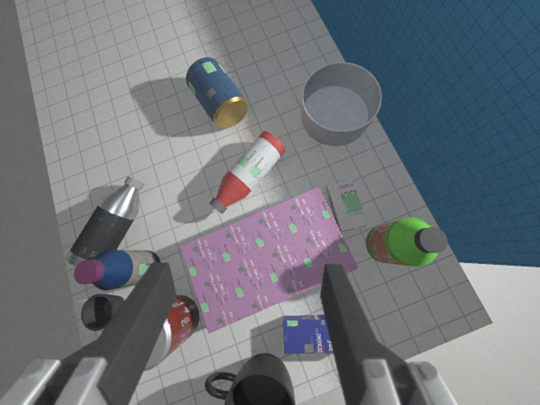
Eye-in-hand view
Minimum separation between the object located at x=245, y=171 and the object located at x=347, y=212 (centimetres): 9.7 cm
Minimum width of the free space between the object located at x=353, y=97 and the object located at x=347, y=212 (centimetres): 7.2 cm
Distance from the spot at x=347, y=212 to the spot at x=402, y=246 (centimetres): 11.5 cm
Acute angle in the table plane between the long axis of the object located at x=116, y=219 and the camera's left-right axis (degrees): 64°
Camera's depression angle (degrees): 78°
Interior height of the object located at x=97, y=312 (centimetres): 3.4 cm
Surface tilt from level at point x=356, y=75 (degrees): 89°
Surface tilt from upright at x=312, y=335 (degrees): 90°
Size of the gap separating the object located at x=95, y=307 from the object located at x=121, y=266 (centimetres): 2.7 cm
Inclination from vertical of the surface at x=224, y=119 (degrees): 0°
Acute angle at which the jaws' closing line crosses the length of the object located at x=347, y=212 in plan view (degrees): 76°
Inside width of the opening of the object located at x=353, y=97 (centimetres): 13.0 cm
